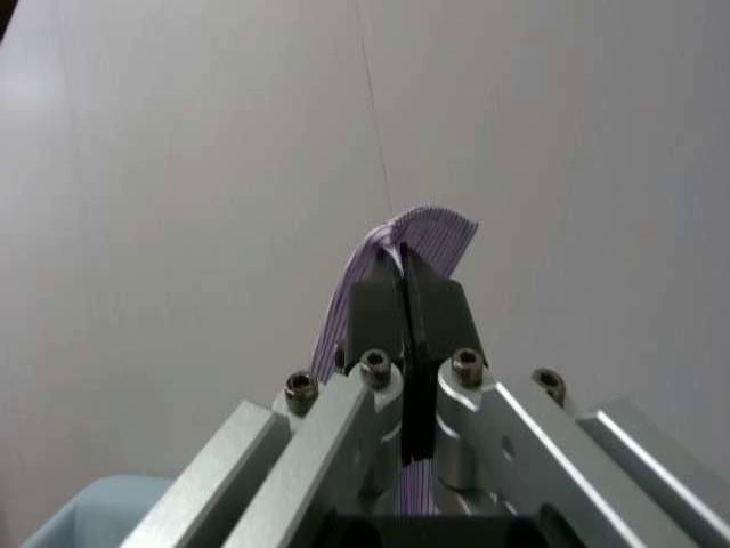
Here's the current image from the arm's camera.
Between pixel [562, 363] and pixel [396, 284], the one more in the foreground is pixel [396, 284].
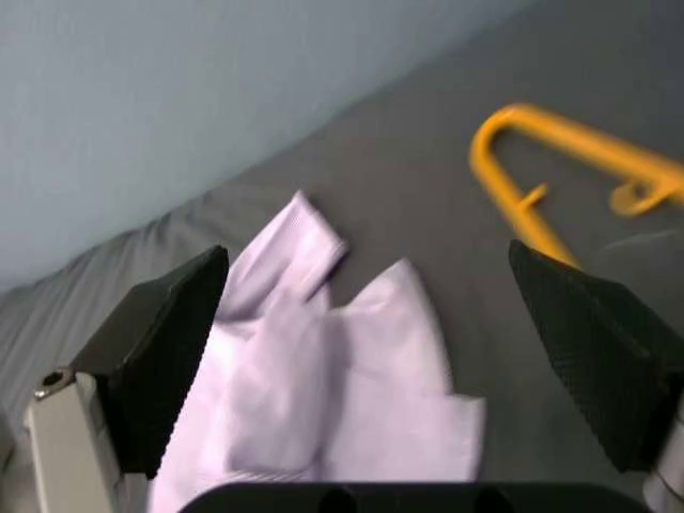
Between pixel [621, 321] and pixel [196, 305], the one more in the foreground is pixel [621, 321].
